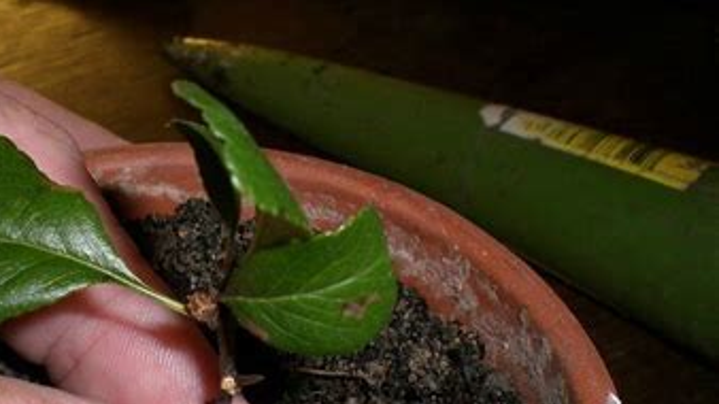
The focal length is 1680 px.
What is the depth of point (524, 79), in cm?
32.9
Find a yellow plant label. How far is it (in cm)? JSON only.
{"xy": [598, 145], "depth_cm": 27.9}
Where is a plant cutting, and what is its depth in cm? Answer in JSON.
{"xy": [58, 247], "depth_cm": 18.1}
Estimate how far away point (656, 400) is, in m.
0.261
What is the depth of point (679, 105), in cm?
31.3
